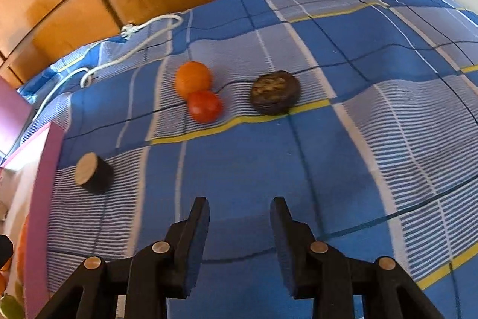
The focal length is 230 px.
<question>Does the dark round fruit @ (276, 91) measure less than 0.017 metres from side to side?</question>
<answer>no</answer>
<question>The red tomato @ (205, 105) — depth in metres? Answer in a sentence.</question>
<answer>The depth of the red tomato @ (205, 105) is 0.194 metres.</answer>
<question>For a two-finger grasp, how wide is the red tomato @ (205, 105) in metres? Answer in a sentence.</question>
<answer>The red tomato @ (205, 105) measures 0.030 metres across.</answer>
